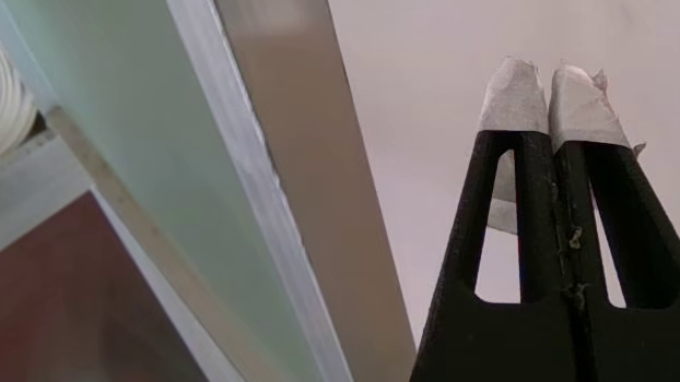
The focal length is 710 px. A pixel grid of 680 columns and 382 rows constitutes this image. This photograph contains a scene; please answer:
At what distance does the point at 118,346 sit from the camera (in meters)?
0.937

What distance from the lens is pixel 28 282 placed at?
2.689 ft

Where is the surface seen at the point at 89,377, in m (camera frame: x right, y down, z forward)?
(-0.281, 0.211, 0.923)

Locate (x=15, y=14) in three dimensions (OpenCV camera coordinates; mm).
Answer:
(-267, -151, 650)

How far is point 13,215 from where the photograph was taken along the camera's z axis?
779 mm

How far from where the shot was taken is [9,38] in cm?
69.0

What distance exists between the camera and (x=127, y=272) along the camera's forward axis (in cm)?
90.3

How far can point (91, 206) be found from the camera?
83.4 cm

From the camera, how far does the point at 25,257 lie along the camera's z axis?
2.644ft

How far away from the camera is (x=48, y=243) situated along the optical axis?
817 mm

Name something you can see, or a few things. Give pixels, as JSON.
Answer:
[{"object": "open door", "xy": [141, 47]}]
